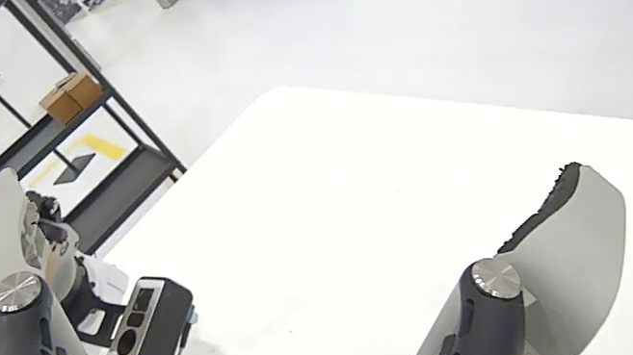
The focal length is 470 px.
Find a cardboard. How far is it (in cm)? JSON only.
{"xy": [74, 91], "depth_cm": 147.9}
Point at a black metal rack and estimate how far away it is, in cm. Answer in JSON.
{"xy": [109, 205], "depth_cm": 167.4}
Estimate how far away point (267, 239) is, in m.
0.552
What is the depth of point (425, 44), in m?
1.952
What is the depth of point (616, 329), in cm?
29.2
